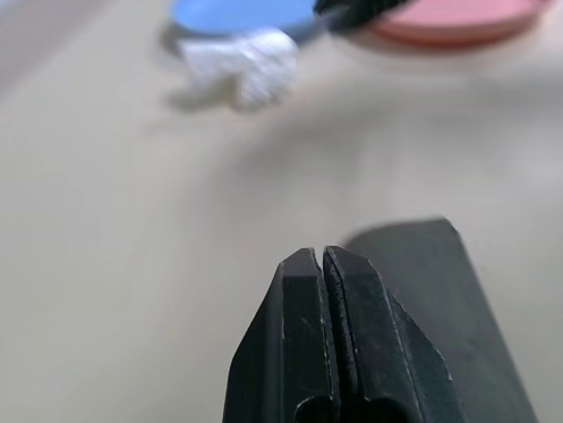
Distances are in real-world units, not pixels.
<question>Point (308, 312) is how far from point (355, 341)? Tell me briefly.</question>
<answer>Looks like 0.008m.</answer>
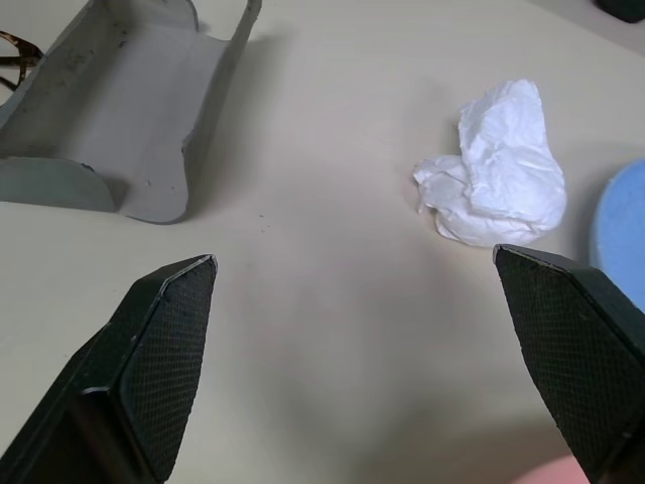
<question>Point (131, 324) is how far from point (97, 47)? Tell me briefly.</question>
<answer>Looks like 0.232m.</answer>
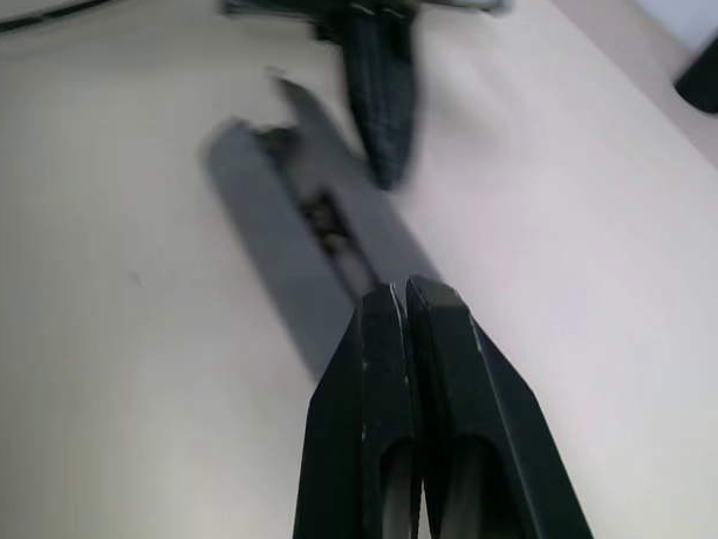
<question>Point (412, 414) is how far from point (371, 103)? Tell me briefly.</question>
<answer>Looks like 0.141m.</answer>
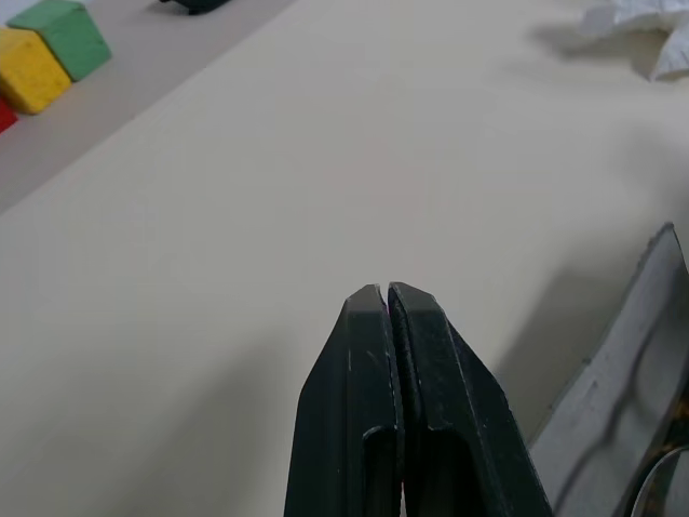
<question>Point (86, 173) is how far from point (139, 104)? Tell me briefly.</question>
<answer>Looks like 0.068m.</answer>
